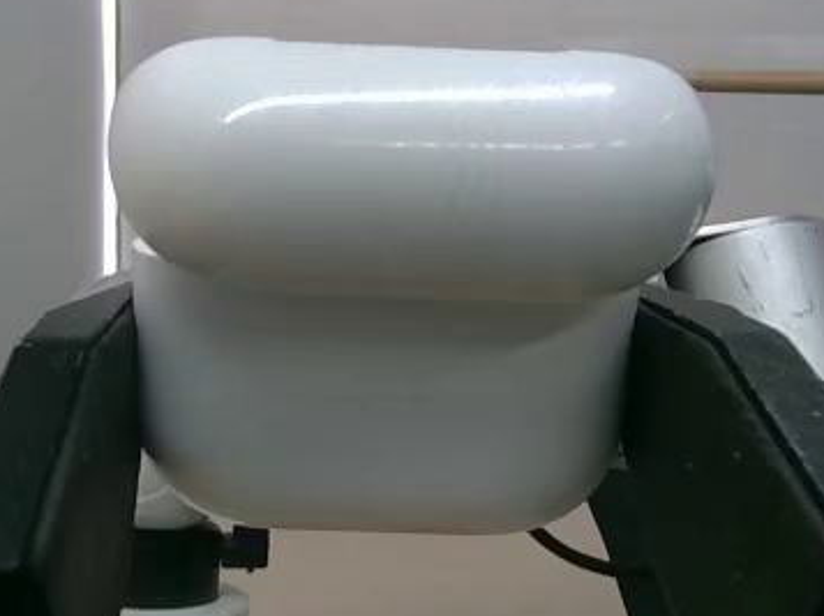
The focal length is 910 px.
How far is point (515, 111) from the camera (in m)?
0.073
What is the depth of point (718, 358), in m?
0.076
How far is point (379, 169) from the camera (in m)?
0.072
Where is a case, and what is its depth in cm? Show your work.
Position in the image: (407, 319)
Opposite edges: (132, 277), (635, 299)
Size in pixels = √((635 − 132)² + (299 − 277)²) = 503 px
Actual size ≈ 4.8 cm
Depth = focal length × actual size ÷ size in pixels = 910 × 4.8 ÷ 503 = 8.7 cm
